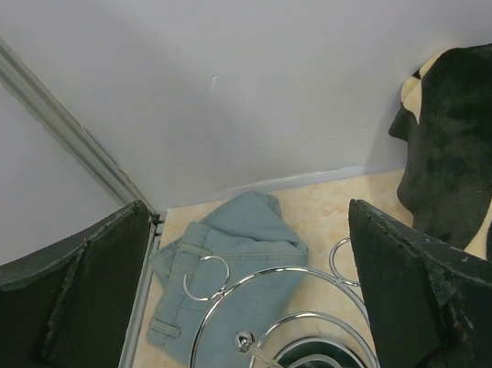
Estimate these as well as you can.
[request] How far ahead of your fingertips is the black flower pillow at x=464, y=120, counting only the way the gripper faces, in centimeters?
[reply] 21.9 cm along the approach axis.
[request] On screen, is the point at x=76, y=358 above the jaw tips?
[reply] No.
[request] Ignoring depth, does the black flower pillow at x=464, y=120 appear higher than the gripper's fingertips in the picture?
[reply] Yes.
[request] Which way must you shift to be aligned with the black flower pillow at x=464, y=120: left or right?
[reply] right
